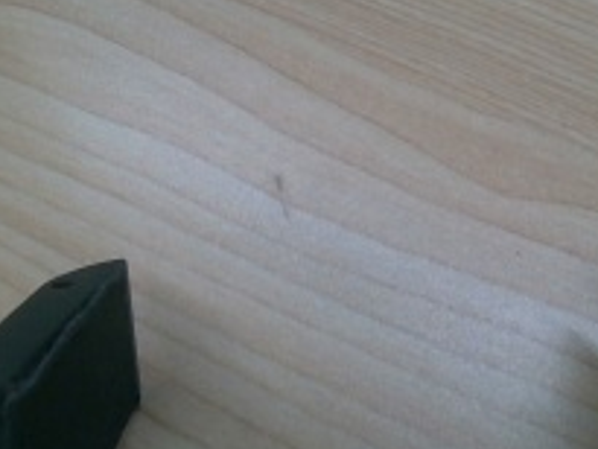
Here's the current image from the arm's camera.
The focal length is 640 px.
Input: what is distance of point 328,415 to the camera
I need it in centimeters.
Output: 10.0 centimeters
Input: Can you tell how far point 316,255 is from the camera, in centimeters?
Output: 11.4 centimeters
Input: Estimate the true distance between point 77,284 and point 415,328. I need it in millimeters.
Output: 55 millimeters
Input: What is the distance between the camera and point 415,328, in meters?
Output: 0.107 meters
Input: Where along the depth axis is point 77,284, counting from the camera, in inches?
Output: 3.2 inches
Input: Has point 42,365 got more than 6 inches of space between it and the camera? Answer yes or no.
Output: No
